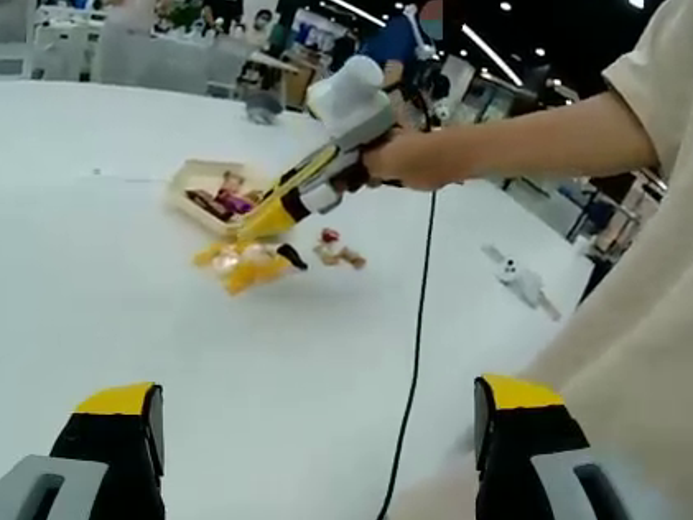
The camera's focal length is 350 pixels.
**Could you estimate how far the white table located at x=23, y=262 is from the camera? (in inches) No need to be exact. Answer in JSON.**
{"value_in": 10}

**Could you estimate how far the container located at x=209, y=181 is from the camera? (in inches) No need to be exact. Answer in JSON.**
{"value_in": 22}

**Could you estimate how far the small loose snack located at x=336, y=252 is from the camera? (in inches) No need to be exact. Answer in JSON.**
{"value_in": 21}

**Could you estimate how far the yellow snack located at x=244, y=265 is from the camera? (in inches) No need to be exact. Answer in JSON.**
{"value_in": 16}

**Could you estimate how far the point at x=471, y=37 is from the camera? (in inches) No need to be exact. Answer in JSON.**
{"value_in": 181}

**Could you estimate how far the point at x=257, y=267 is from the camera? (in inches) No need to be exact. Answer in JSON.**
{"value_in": 16}

